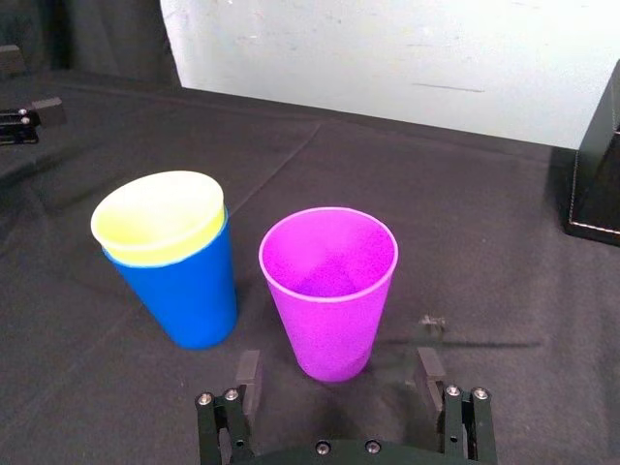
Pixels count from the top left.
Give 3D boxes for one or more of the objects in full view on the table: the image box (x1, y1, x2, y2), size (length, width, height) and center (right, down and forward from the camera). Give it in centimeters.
1. blue cup: [104, 214, 237, 350], [5.5, 1.7, 7.9], [-6.2, 4.1, 20.9] cm
2. purple cup: [259, 207, 398, 382], [6.2, 6.1, 8.1], [1.1, 3.9, 20.4] cm

